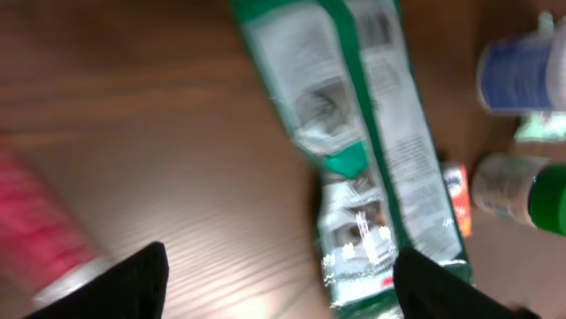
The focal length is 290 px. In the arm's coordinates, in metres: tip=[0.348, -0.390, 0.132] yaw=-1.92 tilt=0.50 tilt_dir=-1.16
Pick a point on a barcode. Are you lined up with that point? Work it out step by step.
Barcode: pixel (374, 27)
Where the gripper would land: (217, 183)
Offset right in the image ≈ 0.122 m
Offset up in the image ≈ 0.123 m
Image right, in the arm's axes = (cos(yaw), sin(yaw)) = (cos(-1.92), sin(-1.92)) = (-0.342, -0.940)
Image up, in the arm's axes = (-sin(yaw), cos(yaw)) = (0.940, -0.342)
Move = offset right × image right + offset up × image up = 0.122 × (-0.342, -0.940) + 0.123 × (0.940, -0.342) = (0.074, -0.157) m
Target = tip + move = (0.348, -0.390) + (0.074, -0.157) = (0.422, -0.547) m
Length of the move = √(0.074² + (-0.157)²) = 0.174 m
Lined up (within 0.02 m)? 0.174 ≥ 0.02, so no
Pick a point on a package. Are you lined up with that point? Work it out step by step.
Package: pixel (327, 43)
Where the gripper would land: (217, 183)
Offset right in the image ≈ 0.080 m
Offset up in the image ≈ 0.106 m
Image right, in the arm's axes = (cos(yaw), sin(yaw)) = (cos(-1.92), sin(-1.92)) = (-0.342, -0.940)
Image up, in the arm's axes = (-sin(yaw), cos(yaw)) = (0.940, -0.342)
Move = offset right × image right + offset up × image up = 0.080 × (-0.342, -0.940) + 0.106 × (0.940, -0.342) = (0.072, -0.111) m
Target = tip + move = (0.348, -0.390) + (0.072, -0.111) = (0.420, -0.501) m
Length of the move = √(0.072² + (-0.111)²) = 0.132 m
Lined up (within 0.02 m)? 0.132 ≥ 0.02, so no
